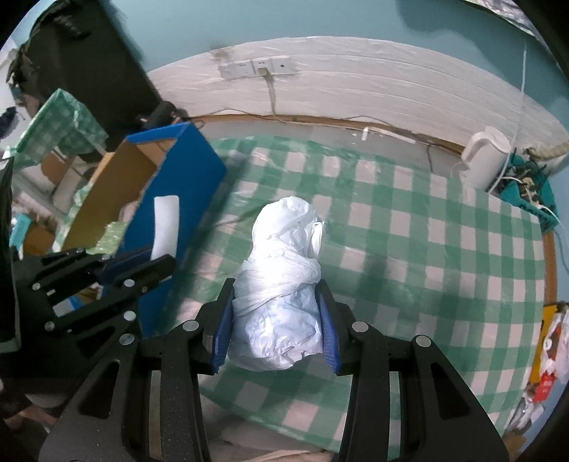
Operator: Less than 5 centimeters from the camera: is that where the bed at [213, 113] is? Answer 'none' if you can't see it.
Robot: none
Operator: is the surface at [301, 166] nearer to camera compared to the bundled white plastic bag at [281, 284]
Answer 'none' if you can't see it.
Robot: no
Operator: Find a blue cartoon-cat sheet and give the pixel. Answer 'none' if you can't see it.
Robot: none
